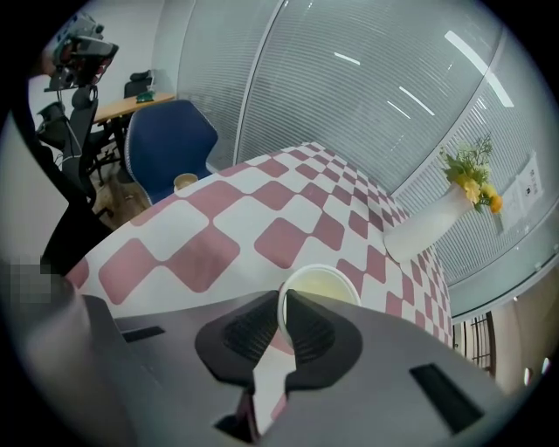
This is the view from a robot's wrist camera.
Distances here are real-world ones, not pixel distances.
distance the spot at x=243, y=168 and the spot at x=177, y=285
Approx. 0.266 m.
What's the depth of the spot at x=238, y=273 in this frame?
Approx. 0.165 m.
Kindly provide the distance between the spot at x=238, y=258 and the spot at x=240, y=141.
Approx. 1.099 m.
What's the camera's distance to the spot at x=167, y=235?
Approx. 0.150 m.
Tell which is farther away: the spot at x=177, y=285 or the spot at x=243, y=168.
The spot at x=243, y=168.
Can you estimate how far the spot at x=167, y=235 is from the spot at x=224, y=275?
Approx. 0.100 m.
